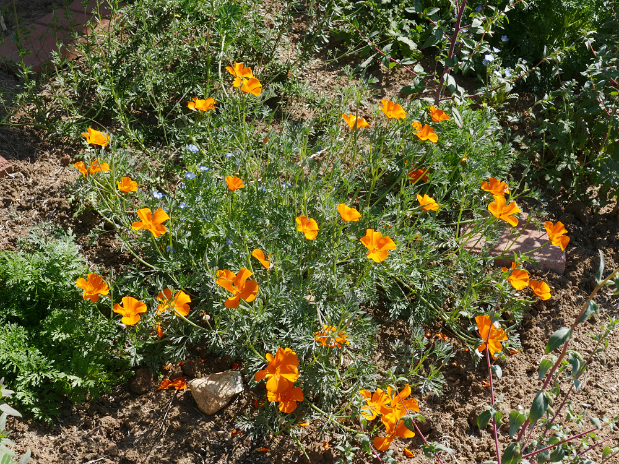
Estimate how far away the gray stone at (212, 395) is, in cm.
202.7
